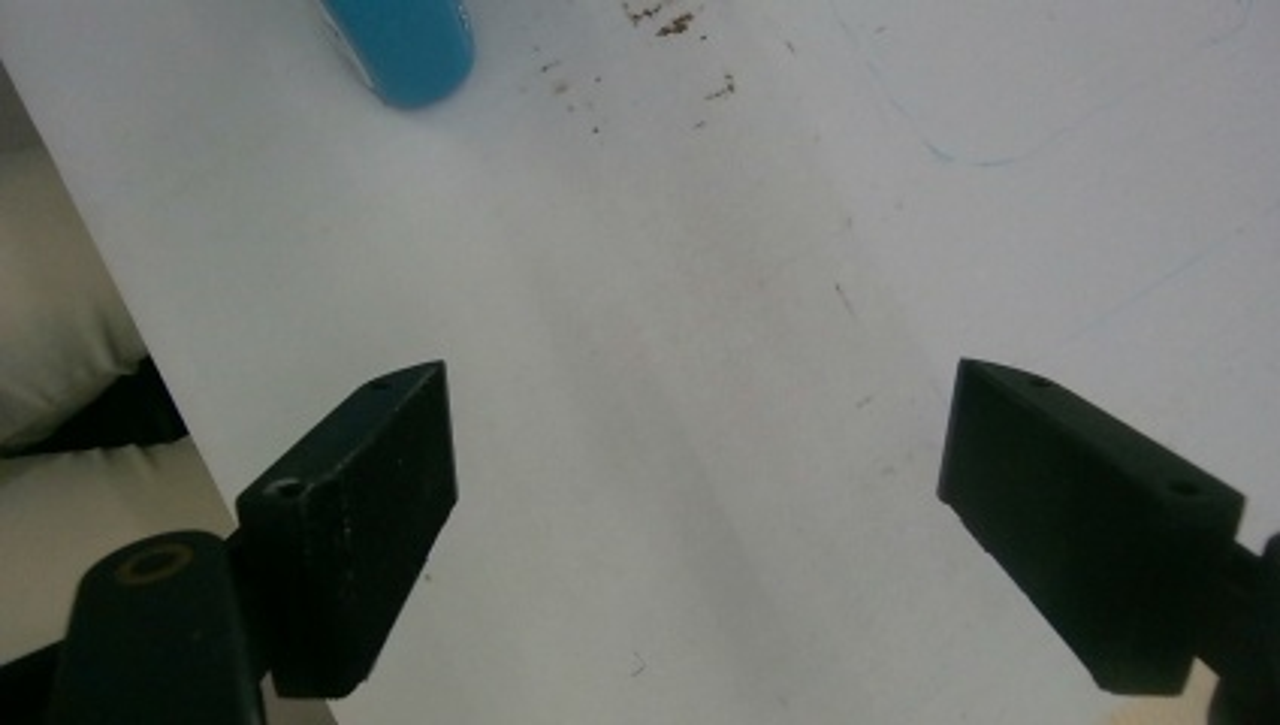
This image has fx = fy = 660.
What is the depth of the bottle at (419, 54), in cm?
23.4
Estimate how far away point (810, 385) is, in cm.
25.0
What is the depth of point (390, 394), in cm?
8.6
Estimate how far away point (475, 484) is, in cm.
24.0
